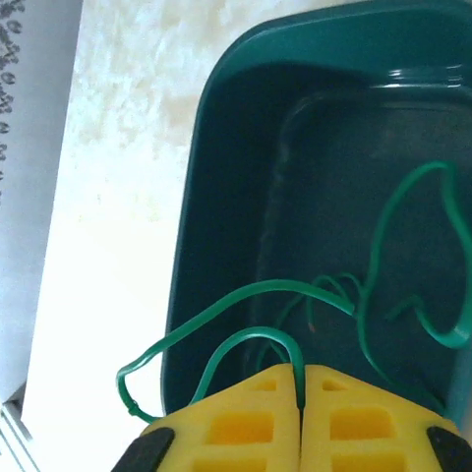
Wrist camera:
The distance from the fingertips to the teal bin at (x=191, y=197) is 0.151 m.
